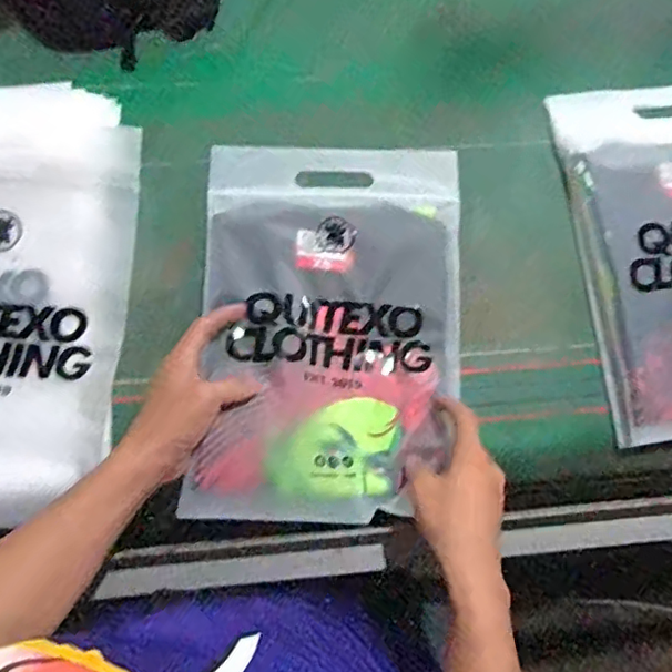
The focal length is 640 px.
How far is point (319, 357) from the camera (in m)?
0.583
